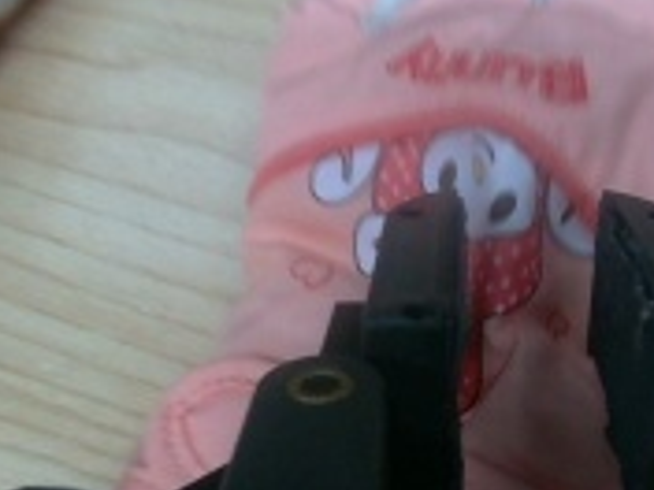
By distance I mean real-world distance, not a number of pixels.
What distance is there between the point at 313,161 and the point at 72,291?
0.198ft

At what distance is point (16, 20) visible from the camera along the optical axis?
0.198 m

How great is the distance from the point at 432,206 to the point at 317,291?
0.110 ft

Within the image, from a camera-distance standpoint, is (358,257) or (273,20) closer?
(358,257)

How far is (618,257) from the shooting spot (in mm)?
90

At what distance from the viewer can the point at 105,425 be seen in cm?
15.9

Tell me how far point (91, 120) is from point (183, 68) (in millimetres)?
23

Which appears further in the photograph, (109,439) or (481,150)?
(109,439)

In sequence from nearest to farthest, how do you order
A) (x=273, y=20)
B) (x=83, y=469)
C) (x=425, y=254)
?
1. (x=425, y=254)
2. (x=83, y=469)
3. (x=273, y=20)

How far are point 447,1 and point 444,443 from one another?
0.100m

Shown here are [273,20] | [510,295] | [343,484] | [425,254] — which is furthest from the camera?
[273,20]

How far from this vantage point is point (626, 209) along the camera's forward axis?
94mm

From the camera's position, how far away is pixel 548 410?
11.1 cm

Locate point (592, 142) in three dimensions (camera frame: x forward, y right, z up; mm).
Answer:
(124, 43, 16)

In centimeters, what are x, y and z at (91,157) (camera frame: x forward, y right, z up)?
(18.1, -4.9, 1.9)

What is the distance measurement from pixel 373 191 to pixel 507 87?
0.091 feet

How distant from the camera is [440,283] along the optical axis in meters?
0.083

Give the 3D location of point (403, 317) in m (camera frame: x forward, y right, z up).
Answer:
(0.077, 0.008, -0.007)

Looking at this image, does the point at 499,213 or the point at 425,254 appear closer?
the point at 425,254

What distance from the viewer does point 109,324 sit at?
16.6cm

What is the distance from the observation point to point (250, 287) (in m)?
0.141

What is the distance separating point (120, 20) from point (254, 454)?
0.151 meters

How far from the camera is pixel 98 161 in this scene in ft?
0.590
